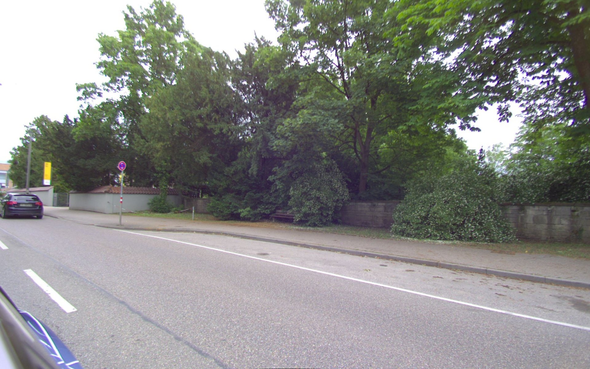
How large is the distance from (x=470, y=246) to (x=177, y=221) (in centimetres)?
1410

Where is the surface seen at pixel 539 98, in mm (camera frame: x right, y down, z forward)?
(10897, -3624, 13433)

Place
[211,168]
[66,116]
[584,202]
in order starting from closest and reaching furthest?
1. [584,202]
2. [211,168]
3. [66,116]

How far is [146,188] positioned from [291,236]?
61.9ft

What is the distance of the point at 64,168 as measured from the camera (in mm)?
27362

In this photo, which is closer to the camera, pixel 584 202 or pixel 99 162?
pixel 584 202

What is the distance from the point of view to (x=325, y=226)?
48.6ft

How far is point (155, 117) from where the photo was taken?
16861mm

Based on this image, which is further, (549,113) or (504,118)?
(549,113)

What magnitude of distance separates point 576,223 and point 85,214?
27244mm

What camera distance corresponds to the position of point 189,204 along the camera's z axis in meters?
26.3

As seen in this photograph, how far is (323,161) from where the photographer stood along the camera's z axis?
17.3m

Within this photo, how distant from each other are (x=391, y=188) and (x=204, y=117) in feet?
33.4

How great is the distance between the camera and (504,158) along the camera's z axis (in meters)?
50.1

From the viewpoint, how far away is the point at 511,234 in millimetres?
11531

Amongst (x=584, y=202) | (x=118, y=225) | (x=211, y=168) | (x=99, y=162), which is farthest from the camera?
(x=99, y=162)

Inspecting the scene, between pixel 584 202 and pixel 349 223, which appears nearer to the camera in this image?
pixel 584 202

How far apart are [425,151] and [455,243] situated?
320 inches

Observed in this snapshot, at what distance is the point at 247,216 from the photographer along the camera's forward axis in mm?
16637

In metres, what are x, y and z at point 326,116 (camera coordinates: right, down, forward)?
(1.28, -2.31, 10.88)

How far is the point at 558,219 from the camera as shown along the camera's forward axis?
1065 centimetres

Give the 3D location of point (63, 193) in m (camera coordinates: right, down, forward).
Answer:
(-26.69, 1.13, 35.99)

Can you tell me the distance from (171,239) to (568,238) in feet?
44.8
